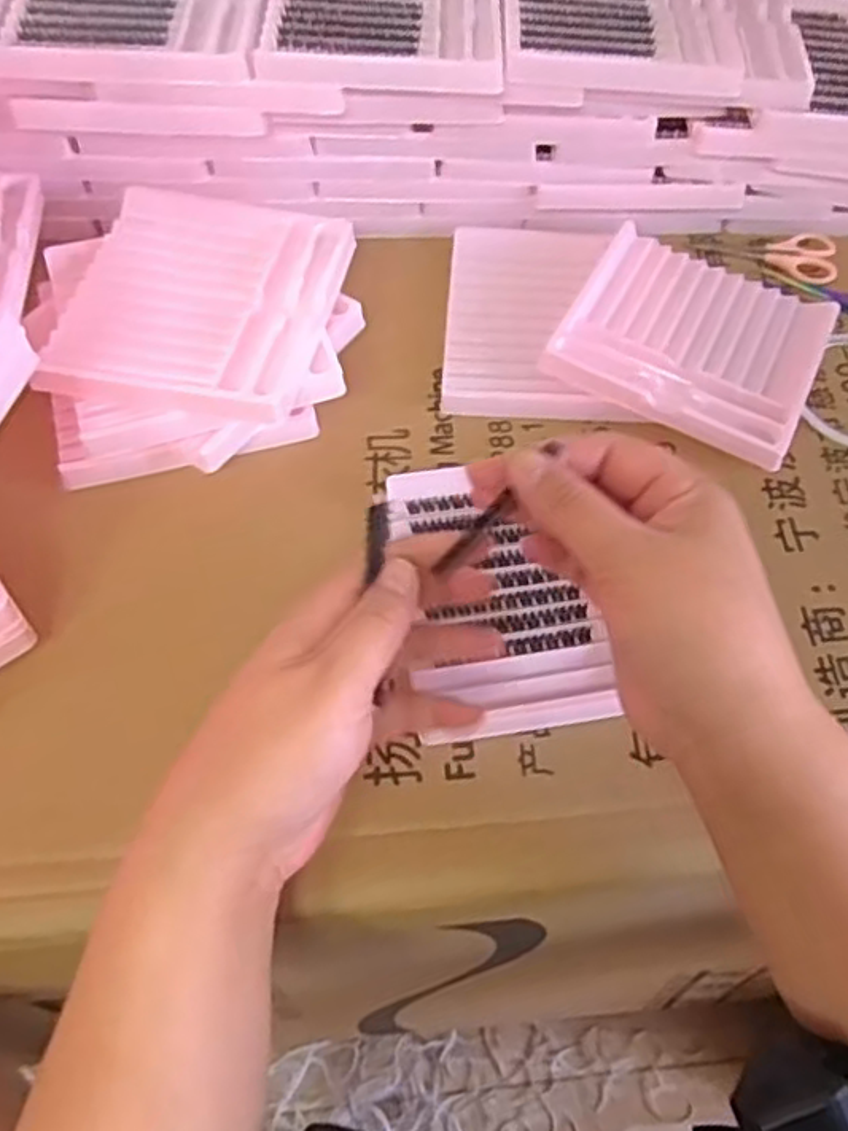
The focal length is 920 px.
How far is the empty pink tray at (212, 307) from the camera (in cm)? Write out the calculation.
Edges: (75, 286), (325, 332)
Real size ≈ 13.5 cm
Size in pixels = √((325 - 75)² + (332 - 286)²) = 254 px
Distance from the camera = focal length × real size / size in pixels = 920 × 13.5 / 254 = 48.9 cm
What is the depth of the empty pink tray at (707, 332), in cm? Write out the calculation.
Edges: (575, 297), (809, 392)
Real size ≈ 14.7 cm
Size in pixels = √((809 - 575)² + (392 - 297)²) = 253 px
Distance from the camera = focal length × real size / size in pixels = 920 × 14.7 / 253 = 53.5 cm
